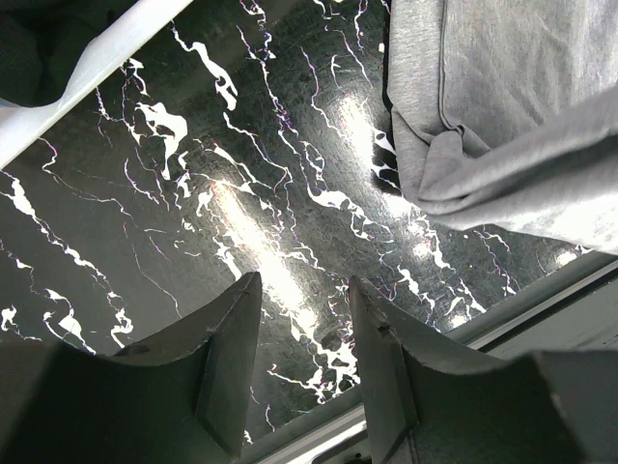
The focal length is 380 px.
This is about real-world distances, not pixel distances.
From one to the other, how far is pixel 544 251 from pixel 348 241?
191mm

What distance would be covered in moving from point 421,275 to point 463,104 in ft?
0.491

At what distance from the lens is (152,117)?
0.921 ft

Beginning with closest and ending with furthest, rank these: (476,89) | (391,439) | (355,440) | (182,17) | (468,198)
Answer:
(391,439) < (468,198) < (182,17) < (476,89) < (355,440)

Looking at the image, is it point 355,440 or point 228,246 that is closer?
point 228,246

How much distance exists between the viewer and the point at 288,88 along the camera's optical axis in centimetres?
28.7

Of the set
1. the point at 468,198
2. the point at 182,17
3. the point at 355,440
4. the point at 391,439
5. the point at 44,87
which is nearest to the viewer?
the point at 391,439

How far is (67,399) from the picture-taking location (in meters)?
0.038

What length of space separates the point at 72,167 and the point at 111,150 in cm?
3.2

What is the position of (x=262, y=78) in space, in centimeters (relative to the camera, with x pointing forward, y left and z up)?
(28.3, 3.6, 11.8)

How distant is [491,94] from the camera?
29.1 cm

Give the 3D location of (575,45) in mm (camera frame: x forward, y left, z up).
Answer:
(286, -204, 145)

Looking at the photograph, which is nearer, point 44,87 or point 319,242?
point 44,87

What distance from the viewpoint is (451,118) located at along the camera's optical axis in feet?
0.955

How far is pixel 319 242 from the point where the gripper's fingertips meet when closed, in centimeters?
17.5

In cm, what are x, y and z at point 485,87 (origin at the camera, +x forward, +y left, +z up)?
(28.8, -13.5, 11.4)

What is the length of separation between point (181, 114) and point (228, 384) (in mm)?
240

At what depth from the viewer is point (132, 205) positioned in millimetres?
297

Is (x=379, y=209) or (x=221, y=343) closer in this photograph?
(x=221, y=343)

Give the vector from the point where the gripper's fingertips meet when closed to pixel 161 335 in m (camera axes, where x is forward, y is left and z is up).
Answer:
(-0.064, 0.032, -0.003)

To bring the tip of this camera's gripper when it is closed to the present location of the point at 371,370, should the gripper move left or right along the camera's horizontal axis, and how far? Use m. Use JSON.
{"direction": "right", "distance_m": 0.020}

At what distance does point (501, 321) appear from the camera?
1.214 feet

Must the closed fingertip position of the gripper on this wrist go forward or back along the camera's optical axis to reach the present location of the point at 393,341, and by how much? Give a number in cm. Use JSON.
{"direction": "back", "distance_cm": 6.6}

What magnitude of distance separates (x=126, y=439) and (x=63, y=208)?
0.976 ft

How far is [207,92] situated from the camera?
0.281 metres

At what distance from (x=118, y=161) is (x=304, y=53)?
0.164m

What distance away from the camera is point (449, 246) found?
34.0 cm
